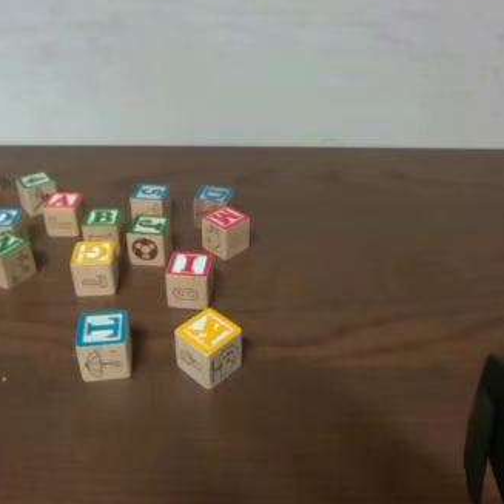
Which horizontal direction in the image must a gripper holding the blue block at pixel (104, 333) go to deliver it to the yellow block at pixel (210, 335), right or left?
Right.

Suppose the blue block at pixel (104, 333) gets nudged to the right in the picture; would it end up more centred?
Yes.

